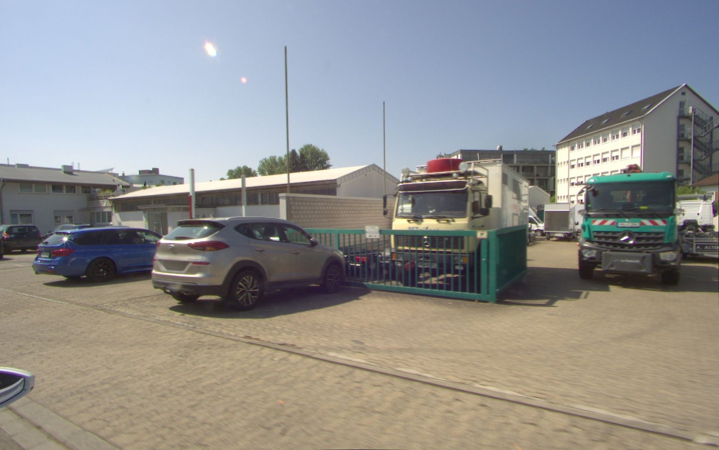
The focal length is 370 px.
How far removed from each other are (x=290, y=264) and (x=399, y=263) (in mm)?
3040

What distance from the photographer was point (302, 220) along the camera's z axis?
11438 millimetres

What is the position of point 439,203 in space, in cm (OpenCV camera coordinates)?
(238, -81, 1098)

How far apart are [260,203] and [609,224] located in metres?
20.2

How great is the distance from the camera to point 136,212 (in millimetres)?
33303

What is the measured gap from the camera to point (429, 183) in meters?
9.39

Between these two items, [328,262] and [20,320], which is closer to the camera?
[20,320]

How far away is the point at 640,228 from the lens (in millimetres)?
10191

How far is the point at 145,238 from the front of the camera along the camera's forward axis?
40.9ft

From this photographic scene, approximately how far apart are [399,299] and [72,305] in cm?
644

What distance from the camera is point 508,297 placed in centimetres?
881

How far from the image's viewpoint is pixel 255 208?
995 inches

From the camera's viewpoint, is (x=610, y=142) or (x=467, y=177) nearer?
(x=467, y=177)

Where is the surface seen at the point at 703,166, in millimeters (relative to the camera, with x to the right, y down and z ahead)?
(50118, -9173, 53651)

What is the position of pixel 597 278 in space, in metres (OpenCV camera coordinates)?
(7.95, 1.50, 12.32)

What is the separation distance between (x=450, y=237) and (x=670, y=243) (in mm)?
6377

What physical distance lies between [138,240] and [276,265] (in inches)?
247

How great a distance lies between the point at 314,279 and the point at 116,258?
20.0 ft

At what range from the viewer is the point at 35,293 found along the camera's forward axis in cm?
816

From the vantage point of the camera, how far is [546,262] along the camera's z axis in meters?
17.3

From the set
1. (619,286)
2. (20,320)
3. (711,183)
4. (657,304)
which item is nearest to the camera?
(20,320)

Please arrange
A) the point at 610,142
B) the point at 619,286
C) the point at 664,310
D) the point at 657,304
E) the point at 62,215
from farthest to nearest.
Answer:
the point at 610,142
the point at 62,215
the point at 619,286
the point at 657,304
the point at 664,310

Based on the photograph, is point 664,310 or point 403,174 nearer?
point 664,310
